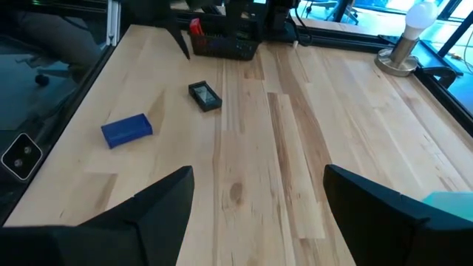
1. Pretend the robot grabs the blue block @ 127,129 and brings it to the black tray @ 221,45. Does the gripper carry it left or right in the frame? Return JSON.
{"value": "right"}
2. Is the black tray @ 221,45 down or up from the blue block @ 127,129 as it appears in the image? Return JSON.
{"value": "up"}
3. With the black tray @ 221,45 as the destination, does the blue block @ 127,129 travel closer to the camera or farther from the camera? Return JSON.
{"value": "farther"}
